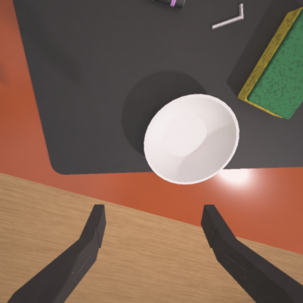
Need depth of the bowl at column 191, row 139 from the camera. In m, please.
Approximately 0.238 metres
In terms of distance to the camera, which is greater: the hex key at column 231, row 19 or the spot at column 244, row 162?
The spot at column 244, row 162
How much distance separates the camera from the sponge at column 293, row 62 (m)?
Approximately 0.194 metres
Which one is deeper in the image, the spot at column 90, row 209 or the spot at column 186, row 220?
The spot at column 90, row 209
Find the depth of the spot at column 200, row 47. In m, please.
Approximately 0.199 metres
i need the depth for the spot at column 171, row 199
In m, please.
Approximately 0.284 metres
